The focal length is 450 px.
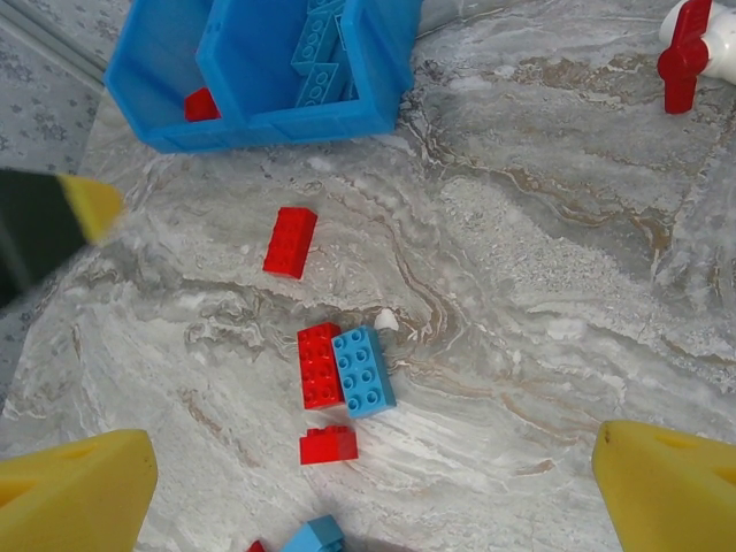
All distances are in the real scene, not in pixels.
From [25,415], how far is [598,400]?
2.053 feet

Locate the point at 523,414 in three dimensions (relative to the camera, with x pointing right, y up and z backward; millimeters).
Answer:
(102, -91, -296)

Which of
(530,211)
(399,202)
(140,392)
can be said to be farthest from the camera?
(140,392)

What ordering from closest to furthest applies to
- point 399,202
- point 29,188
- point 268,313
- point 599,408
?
1. point 29,188
2. point 599,408
3. point 399,202
4. point 268,313

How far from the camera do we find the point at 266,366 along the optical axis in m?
0.402

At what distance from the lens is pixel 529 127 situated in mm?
355

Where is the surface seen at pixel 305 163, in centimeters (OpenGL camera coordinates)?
(-6.5, 11.4, -45.4)

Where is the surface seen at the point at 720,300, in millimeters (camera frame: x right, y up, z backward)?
(210, -15, -266)

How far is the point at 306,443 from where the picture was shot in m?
0.326

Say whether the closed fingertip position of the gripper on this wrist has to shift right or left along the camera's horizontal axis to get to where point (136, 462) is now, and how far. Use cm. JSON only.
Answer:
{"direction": "left", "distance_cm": 4.7}

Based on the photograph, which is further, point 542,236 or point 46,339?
point 46,339

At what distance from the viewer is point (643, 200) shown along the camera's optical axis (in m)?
0.302

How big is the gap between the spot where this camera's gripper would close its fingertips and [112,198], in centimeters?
21.5

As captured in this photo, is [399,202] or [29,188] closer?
[29,188]

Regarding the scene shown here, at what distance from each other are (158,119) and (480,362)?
0.443 m

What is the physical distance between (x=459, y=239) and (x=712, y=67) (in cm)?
19.4

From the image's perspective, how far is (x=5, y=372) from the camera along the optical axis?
2.013 feet

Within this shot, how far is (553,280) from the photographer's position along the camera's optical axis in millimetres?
313

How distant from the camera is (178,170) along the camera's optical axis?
0.545 meters

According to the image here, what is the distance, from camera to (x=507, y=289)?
0.326m

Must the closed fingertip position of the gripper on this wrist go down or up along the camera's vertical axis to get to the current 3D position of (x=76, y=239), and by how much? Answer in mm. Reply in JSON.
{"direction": "up", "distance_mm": 53}

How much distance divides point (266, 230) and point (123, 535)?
383 millimetres

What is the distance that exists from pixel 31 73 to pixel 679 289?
85.6cm

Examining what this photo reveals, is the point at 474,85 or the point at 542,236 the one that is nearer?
the point at 542,236

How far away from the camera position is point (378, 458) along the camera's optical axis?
1.087ft

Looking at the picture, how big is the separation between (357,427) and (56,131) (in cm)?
68.1

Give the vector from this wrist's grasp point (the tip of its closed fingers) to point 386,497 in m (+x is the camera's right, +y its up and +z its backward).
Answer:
(0.011, -0.123, -0.227)
